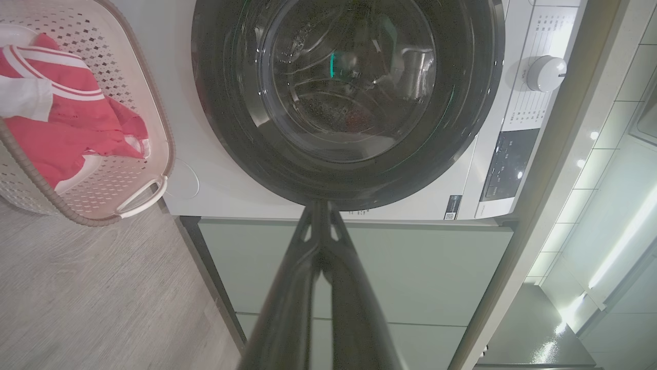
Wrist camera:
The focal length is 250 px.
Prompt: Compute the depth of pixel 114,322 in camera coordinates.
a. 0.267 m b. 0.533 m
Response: b

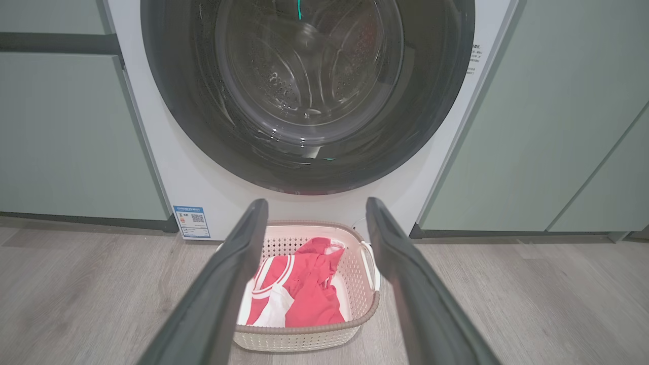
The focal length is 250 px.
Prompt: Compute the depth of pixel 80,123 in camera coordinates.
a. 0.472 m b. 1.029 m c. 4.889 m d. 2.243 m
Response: a

